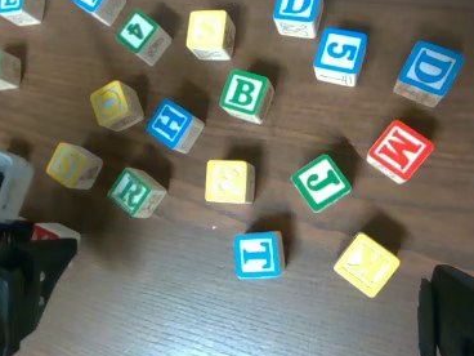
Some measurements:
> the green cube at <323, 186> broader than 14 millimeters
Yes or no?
yes
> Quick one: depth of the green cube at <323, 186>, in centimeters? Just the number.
28.2
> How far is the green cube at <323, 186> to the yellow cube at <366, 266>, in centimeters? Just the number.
5.7
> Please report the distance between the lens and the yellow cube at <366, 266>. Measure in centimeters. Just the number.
26.7
